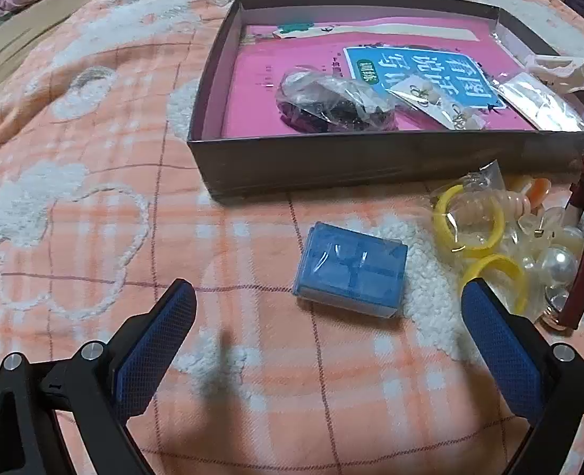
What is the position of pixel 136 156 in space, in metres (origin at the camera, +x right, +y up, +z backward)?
(-0.106, 0.050, -0.197)

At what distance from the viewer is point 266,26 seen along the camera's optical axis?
281mm

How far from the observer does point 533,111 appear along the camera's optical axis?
0.188 m

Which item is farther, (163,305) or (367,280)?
(367,280)

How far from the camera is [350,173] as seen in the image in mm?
164

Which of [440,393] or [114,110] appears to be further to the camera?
[114,110]

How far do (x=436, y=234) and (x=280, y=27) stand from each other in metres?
0.262

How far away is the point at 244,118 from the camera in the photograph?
8.12 inches

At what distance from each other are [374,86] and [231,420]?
8.95 inches

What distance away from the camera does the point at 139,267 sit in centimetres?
15.5

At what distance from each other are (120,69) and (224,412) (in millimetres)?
301

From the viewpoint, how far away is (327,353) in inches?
5.34

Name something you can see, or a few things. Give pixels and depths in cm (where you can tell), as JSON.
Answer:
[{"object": "pink booklet", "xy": [253, 90], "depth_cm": 22.2}, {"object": "small blue gift box", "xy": [351, 276], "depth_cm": 12.6}, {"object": "orange-and-white plaid blanket", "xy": [61, 228], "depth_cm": 16.6}, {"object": "flat clear packet", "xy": [540, 105]}, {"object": "earring card", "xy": [439, 105], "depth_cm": 18.7}, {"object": "shallow dark box", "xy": [380, 164], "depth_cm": 15.8}]

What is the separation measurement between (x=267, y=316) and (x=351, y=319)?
3.7cm

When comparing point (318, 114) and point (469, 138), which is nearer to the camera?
point (469, 138)

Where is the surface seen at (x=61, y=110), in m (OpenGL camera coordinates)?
(-0.229, 0.111, -0.242)

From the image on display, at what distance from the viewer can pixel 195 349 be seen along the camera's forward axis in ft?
0.453

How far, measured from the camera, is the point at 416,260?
15.3 cm
